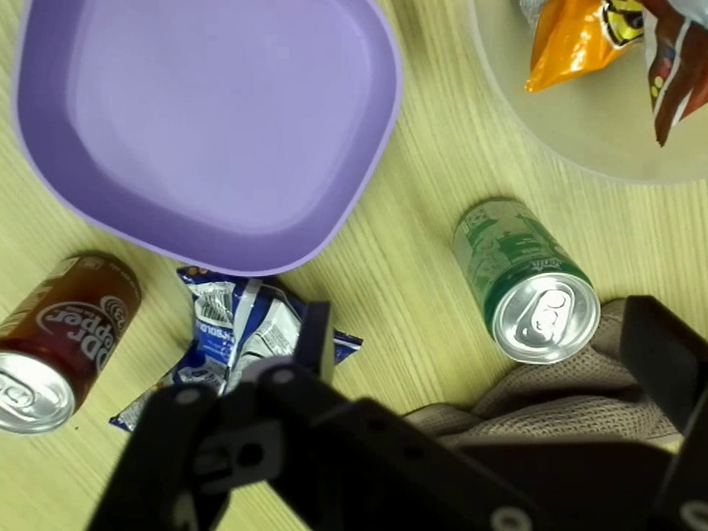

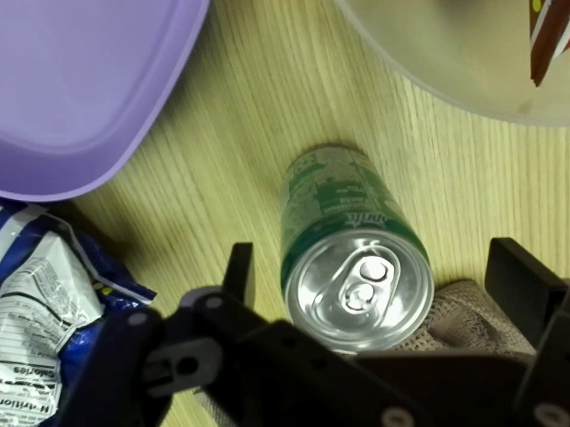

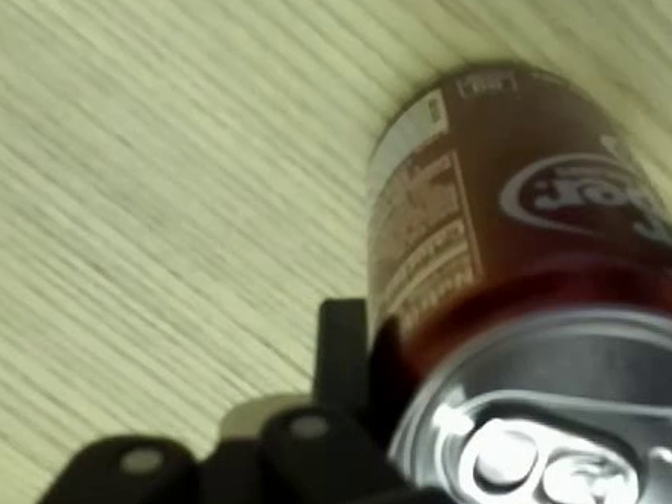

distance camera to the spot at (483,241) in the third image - 0.15 m.
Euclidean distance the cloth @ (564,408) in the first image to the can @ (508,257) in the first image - 0.15 m.
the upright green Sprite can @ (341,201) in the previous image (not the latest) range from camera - 0.16 m.
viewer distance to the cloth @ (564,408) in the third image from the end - 0.36 m.
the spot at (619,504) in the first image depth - 0.08 m.
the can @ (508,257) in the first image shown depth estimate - 0.27 m.
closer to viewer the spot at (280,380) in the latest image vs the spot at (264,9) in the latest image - The spot at (264,9) in the latest image.
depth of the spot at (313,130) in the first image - 0.32 m.
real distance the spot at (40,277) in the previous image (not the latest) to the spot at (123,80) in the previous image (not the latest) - 0.11 m.
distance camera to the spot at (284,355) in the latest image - 0.26 m.
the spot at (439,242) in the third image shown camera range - 0.16 m.
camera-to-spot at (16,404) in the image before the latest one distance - 0.24 m.
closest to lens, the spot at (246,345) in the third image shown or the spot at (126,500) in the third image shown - The spot at (126,500) in the third image shown.
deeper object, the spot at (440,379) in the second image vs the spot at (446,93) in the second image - The spot at (446,93) in the second image.
